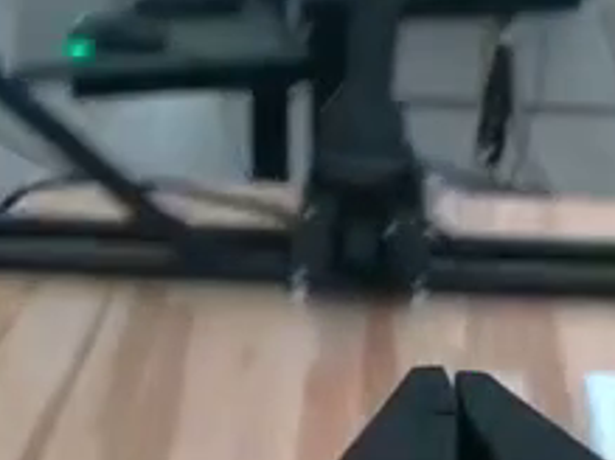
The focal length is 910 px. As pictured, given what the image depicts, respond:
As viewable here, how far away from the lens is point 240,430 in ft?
2.215

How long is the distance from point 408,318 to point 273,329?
0.117 m

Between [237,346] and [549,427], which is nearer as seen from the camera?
[549,427]

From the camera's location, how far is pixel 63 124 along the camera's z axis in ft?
2.529

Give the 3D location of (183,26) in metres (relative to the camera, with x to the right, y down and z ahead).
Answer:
(-0.156, -0.261, 1.190)

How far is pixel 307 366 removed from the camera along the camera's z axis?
2.414 feet

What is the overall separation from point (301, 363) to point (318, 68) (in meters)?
0.514

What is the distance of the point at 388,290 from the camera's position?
812 mm

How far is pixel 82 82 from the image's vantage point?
1.106m

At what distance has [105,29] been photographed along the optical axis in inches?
43.94

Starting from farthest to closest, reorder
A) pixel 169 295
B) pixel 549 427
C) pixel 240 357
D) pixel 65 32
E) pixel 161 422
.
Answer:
pixel 65 32 → pixel 169 295 → pixel 240 357 → pixel 161 422 → pixel 549 427

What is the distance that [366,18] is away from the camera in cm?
74.2

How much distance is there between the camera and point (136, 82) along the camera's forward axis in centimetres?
111.4

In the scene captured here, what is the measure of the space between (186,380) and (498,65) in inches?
43.57

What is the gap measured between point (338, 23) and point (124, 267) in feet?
1.529

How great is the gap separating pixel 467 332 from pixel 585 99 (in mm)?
2652

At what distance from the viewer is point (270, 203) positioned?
0.933 metres

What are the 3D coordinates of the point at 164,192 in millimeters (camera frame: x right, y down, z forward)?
(-145, -38, 951)

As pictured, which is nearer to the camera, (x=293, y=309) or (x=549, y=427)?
(x=549, y=427)

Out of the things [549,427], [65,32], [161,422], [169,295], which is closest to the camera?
[549,427]

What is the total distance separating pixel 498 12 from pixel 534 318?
1.740 ft

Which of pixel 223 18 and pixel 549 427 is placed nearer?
pixel 549 427

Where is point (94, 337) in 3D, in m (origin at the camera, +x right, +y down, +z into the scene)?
(-0.175, 0.090, 0.765)
